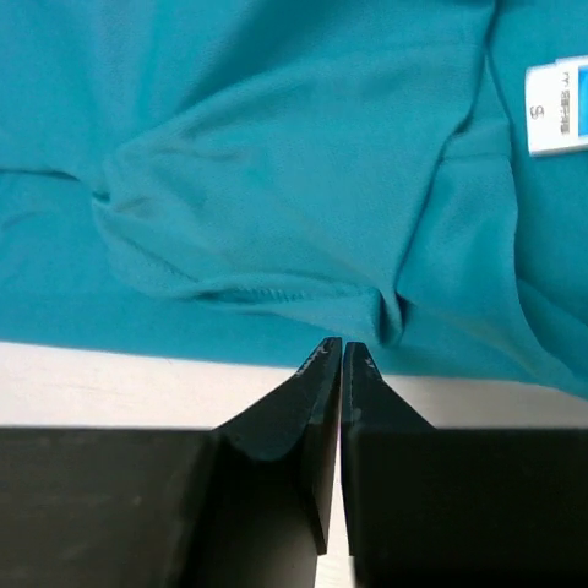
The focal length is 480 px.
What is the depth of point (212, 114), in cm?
18.8
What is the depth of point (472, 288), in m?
0.158
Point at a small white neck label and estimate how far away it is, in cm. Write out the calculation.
Location: (577, 107)
Edge pixels: (571, 57), (580, 150)
Apparent span = √((580 - 571)² + (150 - 57)²) = 93 px
Physical span ≈ 2.7 cm
Depth = focal length · physical span / apparent span = 480 · 2.7 / 93 = 13.9 cm
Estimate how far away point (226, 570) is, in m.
0.045
